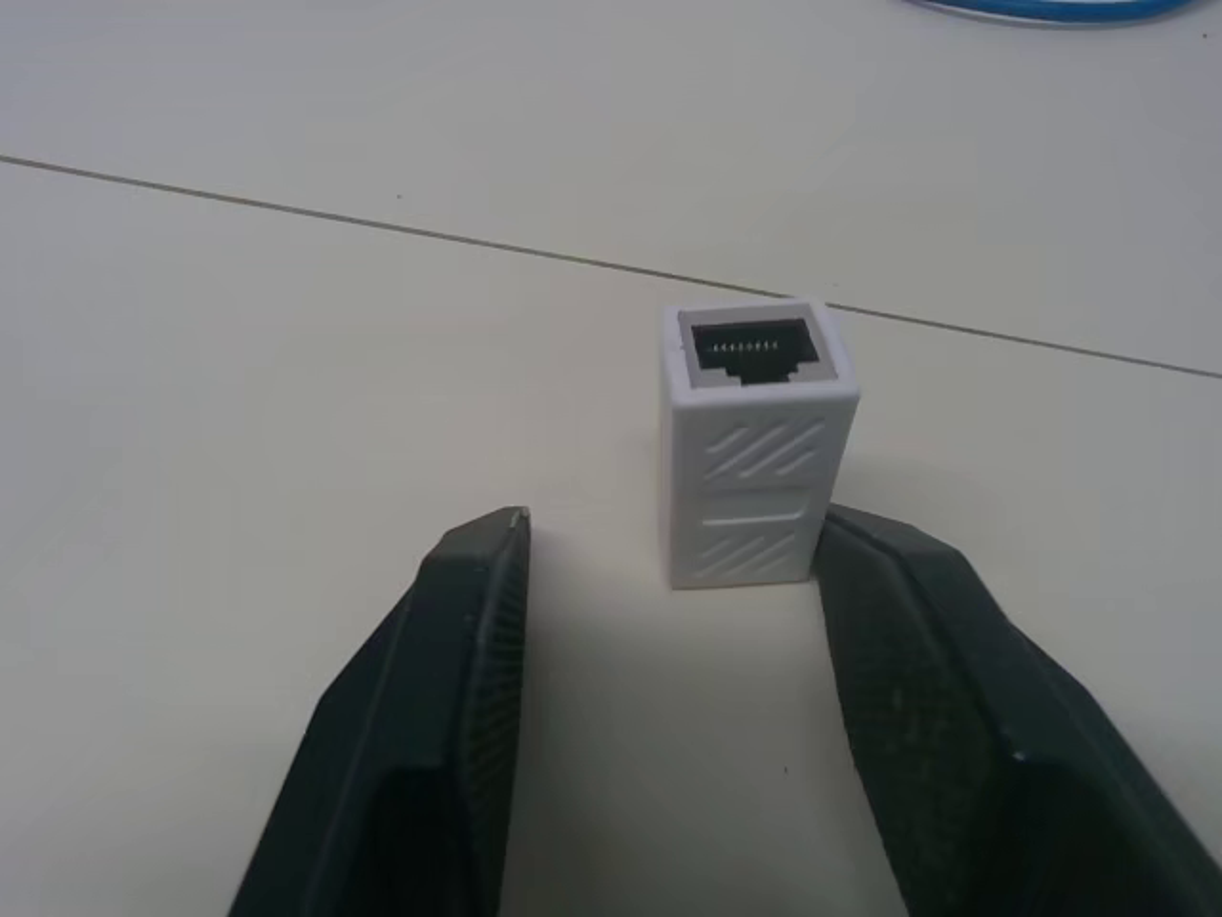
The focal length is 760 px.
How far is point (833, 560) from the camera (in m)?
0.09
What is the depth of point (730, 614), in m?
0.10
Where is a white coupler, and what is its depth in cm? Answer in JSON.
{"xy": [755, 442], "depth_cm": 8.3}
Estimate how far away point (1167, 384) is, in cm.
13.0
